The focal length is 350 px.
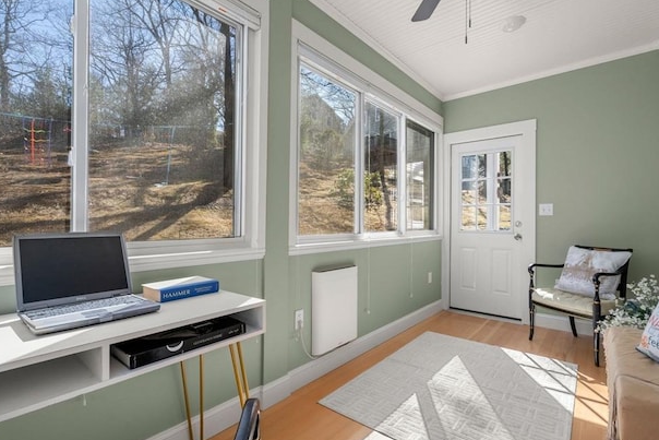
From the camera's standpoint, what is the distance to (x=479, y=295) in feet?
12.9

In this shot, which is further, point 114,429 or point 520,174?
point 520,174

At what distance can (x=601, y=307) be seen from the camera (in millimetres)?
2620

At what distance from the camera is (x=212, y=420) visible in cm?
179

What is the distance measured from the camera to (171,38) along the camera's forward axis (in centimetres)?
174

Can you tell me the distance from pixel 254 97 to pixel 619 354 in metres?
2.26

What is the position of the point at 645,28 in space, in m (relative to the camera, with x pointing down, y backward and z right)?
(-1.50, -2.71, 2.48)

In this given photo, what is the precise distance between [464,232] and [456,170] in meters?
0.72

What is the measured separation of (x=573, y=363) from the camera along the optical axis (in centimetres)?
265

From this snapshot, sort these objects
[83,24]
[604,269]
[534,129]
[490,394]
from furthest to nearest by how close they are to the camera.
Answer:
[534,129], [604,269], [490,394], [83,24]

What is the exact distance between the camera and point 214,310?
126 cm

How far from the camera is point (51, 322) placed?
1015 mm

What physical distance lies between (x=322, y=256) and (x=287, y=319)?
51 centimetres

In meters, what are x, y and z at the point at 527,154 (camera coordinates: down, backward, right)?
(-0.67, -3.59, 2.04)

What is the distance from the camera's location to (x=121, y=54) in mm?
1564

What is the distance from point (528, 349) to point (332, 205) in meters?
2.03

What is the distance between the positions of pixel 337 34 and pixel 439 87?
1.82 meters

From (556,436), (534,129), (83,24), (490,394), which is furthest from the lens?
(534,129)

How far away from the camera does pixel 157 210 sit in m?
1.71

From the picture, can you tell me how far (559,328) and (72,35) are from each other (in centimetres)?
423

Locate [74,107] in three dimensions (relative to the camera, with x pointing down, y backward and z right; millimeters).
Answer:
(-446, -1417, -1009)

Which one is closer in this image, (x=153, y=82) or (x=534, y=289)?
(x=153, y=82)

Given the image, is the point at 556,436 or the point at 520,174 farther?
the point at 520,174
